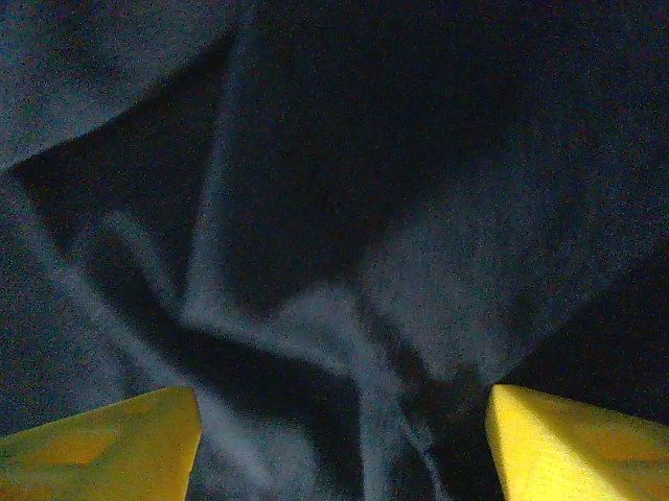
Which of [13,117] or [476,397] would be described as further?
[13,117]

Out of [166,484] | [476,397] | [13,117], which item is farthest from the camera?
[13,117]

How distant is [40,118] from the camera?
120 millimetres

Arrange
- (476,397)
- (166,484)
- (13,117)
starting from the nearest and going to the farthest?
(166,484) < (476,397) < (13,117)

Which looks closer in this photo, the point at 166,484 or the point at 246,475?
the point at 166,484

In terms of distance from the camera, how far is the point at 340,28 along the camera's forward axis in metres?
0.091

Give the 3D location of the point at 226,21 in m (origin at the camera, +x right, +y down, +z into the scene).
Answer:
(-0.026, -0.056, 0.097)

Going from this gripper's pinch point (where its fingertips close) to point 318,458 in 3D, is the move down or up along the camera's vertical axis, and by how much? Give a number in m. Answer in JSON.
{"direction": "down", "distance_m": 0.021}

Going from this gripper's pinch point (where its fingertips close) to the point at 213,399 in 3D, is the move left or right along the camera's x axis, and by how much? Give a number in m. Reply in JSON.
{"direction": "left", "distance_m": 0.037}

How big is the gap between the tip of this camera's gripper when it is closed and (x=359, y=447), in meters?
0.023

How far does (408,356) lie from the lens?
98 mm

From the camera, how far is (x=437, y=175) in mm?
91

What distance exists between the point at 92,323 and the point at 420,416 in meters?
0.104

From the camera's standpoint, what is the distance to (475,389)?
0.098 m

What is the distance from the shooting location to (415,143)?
0.091 metres

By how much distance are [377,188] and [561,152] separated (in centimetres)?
3.9

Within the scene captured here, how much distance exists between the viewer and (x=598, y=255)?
86 mm

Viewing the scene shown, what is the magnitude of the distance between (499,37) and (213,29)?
0.065 metres

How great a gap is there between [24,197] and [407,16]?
125 mm

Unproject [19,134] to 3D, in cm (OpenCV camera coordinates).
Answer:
(-9.6, -3.7, 12.3)

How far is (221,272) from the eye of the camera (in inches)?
4.31

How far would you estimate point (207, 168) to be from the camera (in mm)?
107

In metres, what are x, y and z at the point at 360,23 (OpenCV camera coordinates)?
(0.005, -0.051, 0.089)

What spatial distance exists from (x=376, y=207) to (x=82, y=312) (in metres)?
0.101

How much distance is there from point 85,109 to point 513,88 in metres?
0.112

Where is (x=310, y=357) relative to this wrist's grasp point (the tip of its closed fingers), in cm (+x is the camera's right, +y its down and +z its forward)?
(-0.8, -0.8, 1.5)
